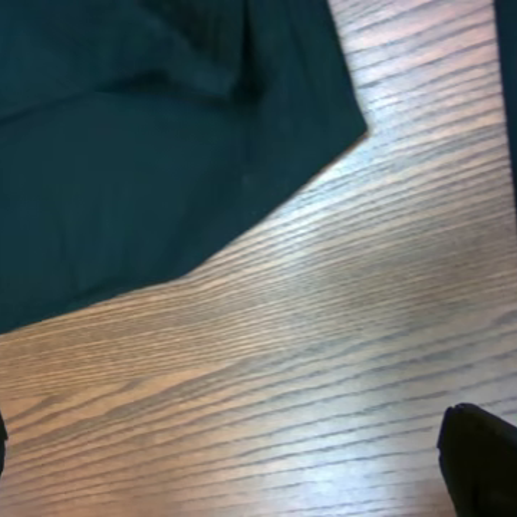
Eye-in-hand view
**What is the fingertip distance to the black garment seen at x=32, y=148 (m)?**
0.279 m

